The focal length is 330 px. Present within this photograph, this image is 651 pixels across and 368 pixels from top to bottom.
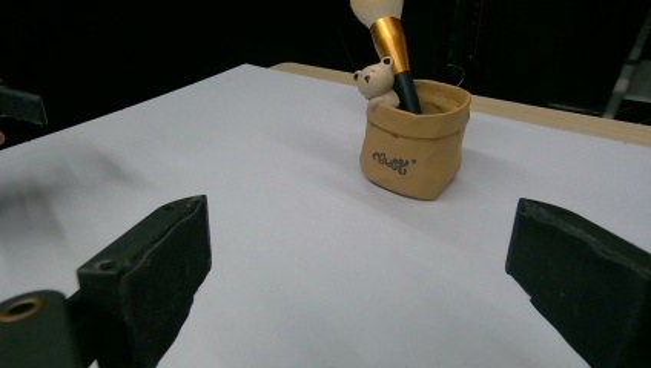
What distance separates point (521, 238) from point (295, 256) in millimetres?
175

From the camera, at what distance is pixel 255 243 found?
0.842 feet

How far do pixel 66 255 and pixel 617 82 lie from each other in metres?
1.70

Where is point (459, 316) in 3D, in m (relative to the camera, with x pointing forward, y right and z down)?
(0.189, 0.076, 0.076)

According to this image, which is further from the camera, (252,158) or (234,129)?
(234,129)

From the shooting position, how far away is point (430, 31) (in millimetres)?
1398

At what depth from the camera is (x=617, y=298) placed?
0.06 m

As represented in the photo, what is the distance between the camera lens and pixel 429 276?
0.21 m

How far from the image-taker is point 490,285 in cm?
20.2

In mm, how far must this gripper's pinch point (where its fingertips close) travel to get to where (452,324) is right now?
120

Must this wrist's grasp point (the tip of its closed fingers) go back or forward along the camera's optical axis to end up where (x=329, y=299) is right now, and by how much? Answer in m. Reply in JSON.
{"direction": "forward", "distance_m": 0.096}

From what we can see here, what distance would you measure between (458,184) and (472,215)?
0.132 feet

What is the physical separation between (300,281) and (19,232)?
0.903ft

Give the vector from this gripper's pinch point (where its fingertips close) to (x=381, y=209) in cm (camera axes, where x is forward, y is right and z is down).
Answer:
(15.9, 3.7, 1.4)

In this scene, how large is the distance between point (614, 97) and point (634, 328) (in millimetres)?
1646

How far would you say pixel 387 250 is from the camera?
9.24 inches

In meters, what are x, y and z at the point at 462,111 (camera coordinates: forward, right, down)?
(0.234, 0.097, -0.051)

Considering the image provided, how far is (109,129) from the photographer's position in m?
0.47

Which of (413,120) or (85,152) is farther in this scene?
(85,152)

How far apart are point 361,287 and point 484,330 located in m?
0.07

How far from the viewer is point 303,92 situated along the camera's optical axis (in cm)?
50.1

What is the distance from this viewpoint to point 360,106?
1.440 ft

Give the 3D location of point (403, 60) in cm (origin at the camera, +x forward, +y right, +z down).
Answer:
(26.5, 6.2, -9.8)

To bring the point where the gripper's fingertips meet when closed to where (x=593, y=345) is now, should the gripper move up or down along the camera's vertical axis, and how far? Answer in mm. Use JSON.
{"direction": "down", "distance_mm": 26}

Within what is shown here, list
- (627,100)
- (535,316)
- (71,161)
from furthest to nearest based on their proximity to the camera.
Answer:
(627,100) → (71,161) → (535,316)

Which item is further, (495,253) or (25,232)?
(25,232)

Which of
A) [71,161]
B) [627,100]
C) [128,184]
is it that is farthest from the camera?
[627,100]
